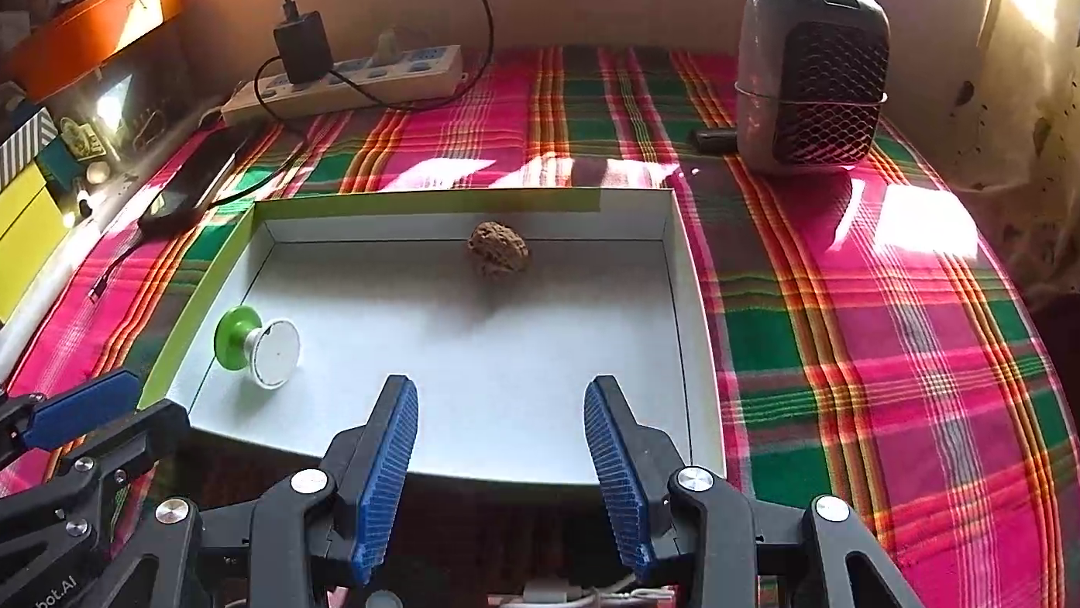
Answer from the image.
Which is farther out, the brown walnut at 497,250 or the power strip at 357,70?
The power strip

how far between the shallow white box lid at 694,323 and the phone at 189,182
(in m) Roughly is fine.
0.39 m

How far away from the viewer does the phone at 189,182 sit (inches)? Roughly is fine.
14 in

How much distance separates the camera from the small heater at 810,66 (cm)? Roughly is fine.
22 cm

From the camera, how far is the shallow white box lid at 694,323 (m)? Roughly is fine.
0.18 m

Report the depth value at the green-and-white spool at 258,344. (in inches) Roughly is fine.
8 in

